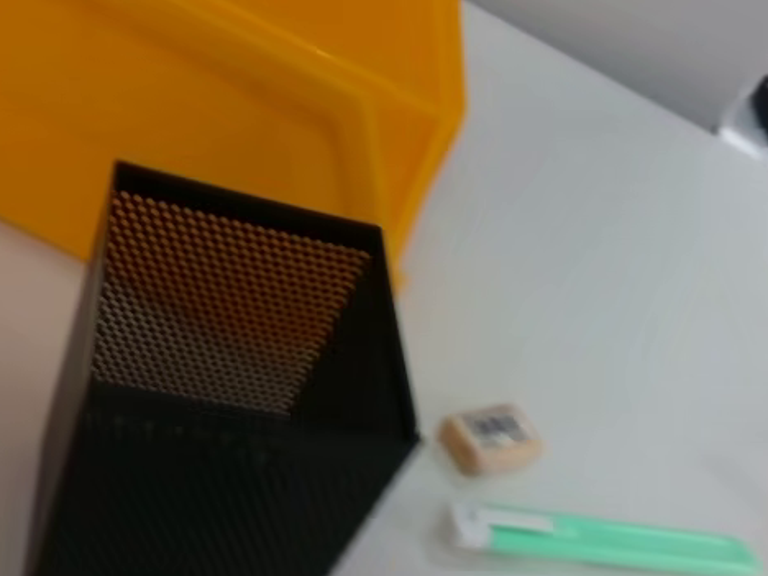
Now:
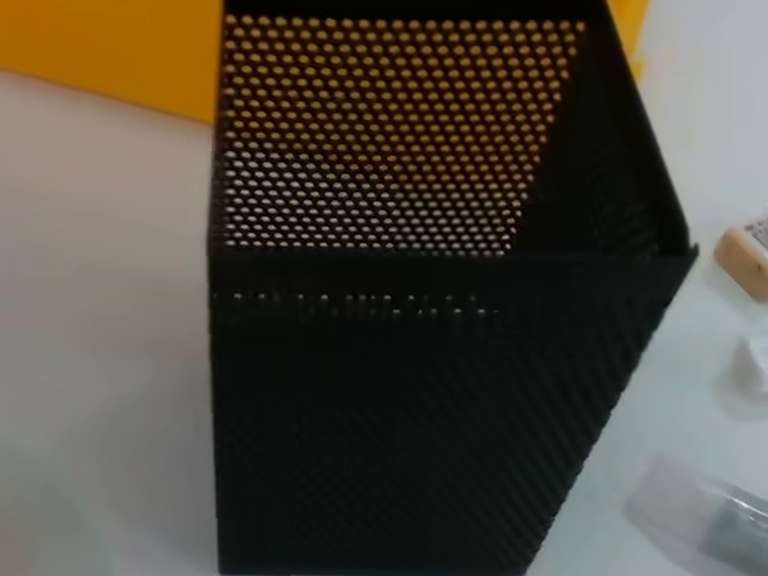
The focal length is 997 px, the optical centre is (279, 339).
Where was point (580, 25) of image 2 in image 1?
[363, 253]
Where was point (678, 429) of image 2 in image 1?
[395, 568]
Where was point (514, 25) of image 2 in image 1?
[318, 243]
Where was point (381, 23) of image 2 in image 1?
[222, 222]
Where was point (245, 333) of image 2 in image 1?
[87, 444]
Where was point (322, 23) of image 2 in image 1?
[177, 213]
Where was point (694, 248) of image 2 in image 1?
[417, 434]
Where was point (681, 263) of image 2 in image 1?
[408, 442]
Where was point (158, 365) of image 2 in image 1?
out of view
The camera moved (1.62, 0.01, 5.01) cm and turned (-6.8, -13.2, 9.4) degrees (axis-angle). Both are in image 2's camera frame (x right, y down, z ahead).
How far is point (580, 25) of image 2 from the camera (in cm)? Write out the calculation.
Match in image 1: (363, 253)
Lens distortion: small
Without the rotation = (363, 253) rotated by (6.8, 13.2, -9.4) degrees = (580, 92)
Disparity in y = 92 - 25 = 67 px
Pixels from centre = 92 - 339 = -247 px
Depth = (focal length * move down - pixels from centre * move ahead) / disparity = (997 * 0.01 - (-247) * 5.01) / 67 = (9.97 - (-1237.47)) / 67 = 1247.44 / 67 = 18.6 cm
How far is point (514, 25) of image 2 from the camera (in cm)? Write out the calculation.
Match in image 1: (318, 243)
Lens distortion: small
Without the rotation = (318, 243) rotated by (6.8, 13.2, -9.4) degrees = (529, 91)
Disparity in y = 91 - 25 = 66 px
Pixels from centre = 91 - 339 = -248 px
Depth = (focal length * move down - pixels from centre * move ahead) / disparity = (997 * 0.01 - (-248) * 5.01) / 66 = (9.97 - (-1242.48)) / 66 = 1252.45 / 66 = 19.0 cm
